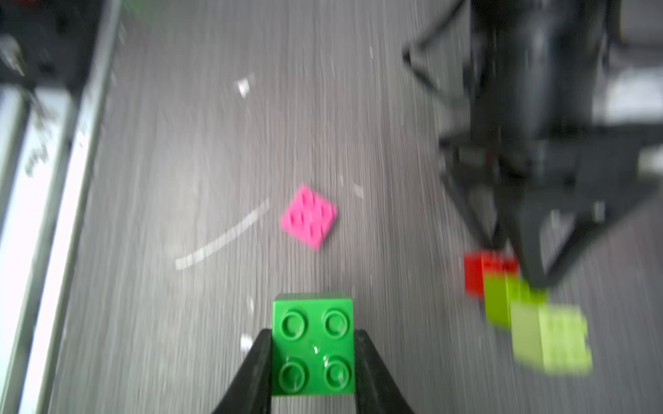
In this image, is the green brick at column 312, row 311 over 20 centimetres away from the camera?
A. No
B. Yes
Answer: A
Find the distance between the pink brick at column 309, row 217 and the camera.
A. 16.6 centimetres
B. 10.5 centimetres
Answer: A
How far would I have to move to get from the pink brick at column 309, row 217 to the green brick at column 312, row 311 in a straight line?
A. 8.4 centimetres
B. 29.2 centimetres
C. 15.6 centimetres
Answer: A
